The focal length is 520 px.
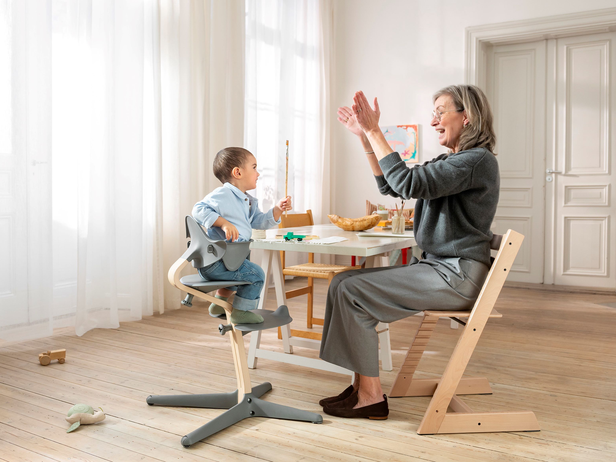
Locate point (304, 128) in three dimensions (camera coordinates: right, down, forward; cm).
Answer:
(-4, -106, 535)

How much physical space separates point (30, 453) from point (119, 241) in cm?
189

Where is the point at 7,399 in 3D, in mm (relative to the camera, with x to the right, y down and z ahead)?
(-1190, 669, 2065)

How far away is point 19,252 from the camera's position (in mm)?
2799

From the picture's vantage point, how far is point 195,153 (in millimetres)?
3885

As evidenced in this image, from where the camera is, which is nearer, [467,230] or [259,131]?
[467,230]

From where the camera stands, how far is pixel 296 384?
227cm

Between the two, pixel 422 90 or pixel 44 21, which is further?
pixel 422 90

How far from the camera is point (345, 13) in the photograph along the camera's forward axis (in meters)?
5.84

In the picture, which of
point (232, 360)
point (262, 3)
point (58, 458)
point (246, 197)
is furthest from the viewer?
point (262, 3)

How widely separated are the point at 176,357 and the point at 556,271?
3833 mm

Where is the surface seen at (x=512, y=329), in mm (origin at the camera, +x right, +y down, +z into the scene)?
(1297, 621, 3279)

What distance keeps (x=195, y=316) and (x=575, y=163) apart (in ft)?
12.2

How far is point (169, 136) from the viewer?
3.69m

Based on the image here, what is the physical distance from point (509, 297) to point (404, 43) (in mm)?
2825

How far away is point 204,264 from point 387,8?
475 centimetres

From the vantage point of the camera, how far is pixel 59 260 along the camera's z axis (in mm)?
3127

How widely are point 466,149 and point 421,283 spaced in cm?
52

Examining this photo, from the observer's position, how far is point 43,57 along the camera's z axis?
9.30 ft

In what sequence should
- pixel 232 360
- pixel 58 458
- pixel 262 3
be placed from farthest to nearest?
pixel 262 3 > pixel 232 360 > pixel 58 458

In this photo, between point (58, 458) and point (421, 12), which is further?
point (421, 12)

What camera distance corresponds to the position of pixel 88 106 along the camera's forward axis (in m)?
3.10

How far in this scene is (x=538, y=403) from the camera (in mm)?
2052
